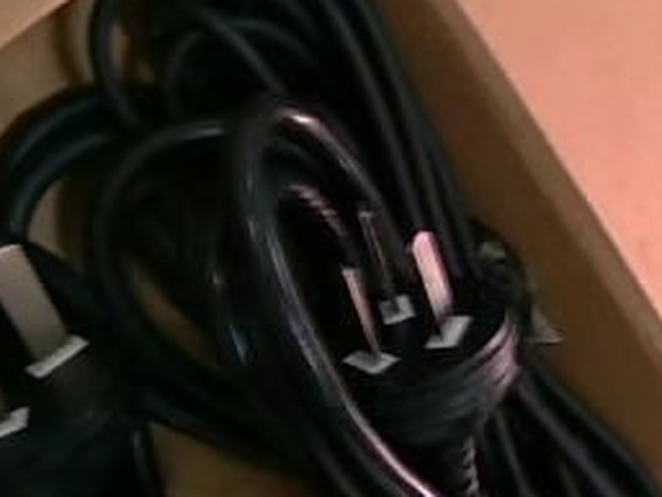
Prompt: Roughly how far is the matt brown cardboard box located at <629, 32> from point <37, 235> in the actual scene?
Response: 143 millimeters

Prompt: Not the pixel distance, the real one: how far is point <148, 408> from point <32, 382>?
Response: 28 millimeters

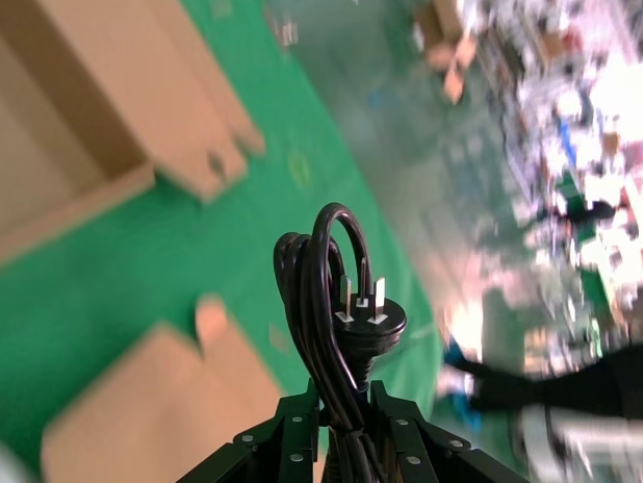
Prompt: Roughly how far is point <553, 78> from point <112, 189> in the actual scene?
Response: 6960 millimeters

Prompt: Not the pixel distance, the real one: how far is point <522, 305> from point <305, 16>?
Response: 3748 millimeters

